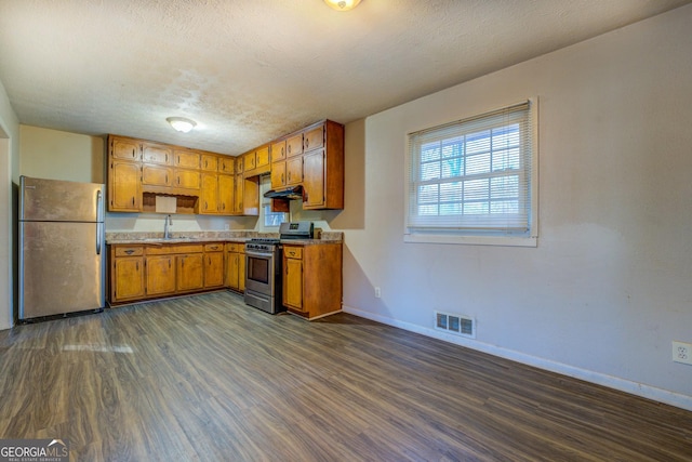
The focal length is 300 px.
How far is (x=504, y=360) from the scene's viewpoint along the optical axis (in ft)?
8.36

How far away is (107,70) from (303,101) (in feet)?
5.72

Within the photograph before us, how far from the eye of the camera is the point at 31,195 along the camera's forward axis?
138 inches

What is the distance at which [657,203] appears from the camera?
1.98 metres

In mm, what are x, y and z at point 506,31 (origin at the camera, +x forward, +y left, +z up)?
(2129, -1134, 1405)

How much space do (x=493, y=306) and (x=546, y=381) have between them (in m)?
0.66

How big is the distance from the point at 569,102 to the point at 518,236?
1.09 meters

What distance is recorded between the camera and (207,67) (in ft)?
8.48

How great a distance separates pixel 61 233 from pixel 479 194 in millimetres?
4808

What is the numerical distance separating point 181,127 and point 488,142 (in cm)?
353

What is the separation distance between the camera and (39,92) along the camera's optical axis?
3.04 m

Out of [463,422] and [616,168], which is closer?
[463,422]

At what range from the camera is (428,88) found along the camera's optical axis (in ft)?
9.78

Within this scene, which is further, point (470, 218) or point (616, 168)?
point (470, 218)

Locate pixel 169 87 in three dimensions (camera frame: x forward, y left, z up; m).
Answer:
(2.93, 1.72, 1.40)

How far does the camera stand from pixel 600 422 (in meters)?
1.74

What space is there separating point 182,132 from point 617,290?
503cm

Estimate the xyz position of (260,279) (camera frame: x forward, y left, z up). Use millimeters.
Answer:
(4102, 1169, -662)

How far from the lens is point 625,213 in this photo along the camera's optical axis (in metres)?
2.08

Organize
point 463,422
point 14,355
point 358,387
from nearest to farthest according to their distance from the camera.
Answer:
1. point 463,422
2. point 358,387
3. point 14,355

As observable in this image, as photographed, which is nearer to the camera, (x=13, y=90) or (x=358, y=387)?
(x=358, y=387)

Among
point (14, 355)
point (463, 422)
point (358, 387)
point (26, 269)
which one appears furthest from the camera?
point (26, 269)

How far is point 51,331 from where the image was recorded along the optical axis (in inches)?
127
